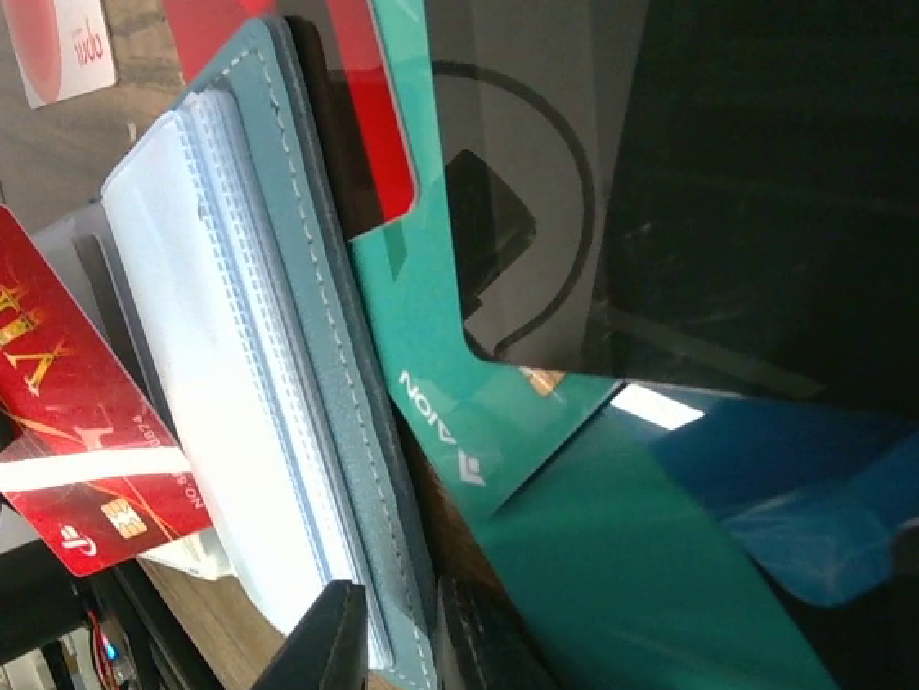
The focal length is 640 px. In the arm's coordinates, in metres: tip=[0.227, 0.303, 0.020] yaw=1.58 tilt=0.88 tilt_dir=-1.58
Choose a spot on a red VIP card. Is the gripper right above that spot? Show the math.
Red VIP card: pixel (36, 388)
Going straight down, the gripper lands at: (413, 611)
Gap right in the picture ≈ -0.102 m
Gap up in the picture ≈ 0.009 m
Picture right, in the arm's axes = (cos(yaw), sin(yaw)) = (cos(1.58), sin(1.58)) = (-0.009, 1.000)
Picture up, in the arm's axes = (-sin(yaw), cos(yaw)) = (-1.000, -0.009)
Move = gap right * picture right + gap up * picture up = -0.102 * (-0.009, 1.000) + 0.009 * (-1.000, -0.009) = (-0.008, -0.102) m
Target = tip + move = (0.227, 0.303) + (-0.008, -0.102) = (0.219, 0.201) m
Length of the move = sqrt((-0.008)^2 + (-0.102)^2) = 0.102 m
Lined up (within 0.02 m)? 0.102 >= 0.02, so no
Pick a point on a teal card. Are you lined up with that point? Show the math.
Teal card: pixel (527, 404)
Going straight down, the gripper lands at: (413, 611)
Gap right in the picture ≈ 0.016 m
Gap up in the picture ≈ 0.040 m
Picture right, in the arm's axes = (cos(yaw), sin(yaw)) = (cos(1.58), sin(1.58)) = (-0.009, 1.000)
Picture up, in the arm's axes = (-sin(yaw), cos(yaw)) = (-1.000, -0.009)
Move = gap right * picture right + gap up * picture up = 0.016 * (-0.009, 1.000) + 0.040 * (-1.000, -0.009) = (-0.040, 0.016) m
Target = tip + move = (0.227, 0.303) + (-0.040, 0.016) = (0.187, 0.319) m
Length of the move = sqrt((-0.040)^2 + 0.016^2) = 0.043 m
Lined up (within 0.02 m)? 0.043 >= 0.02, so no
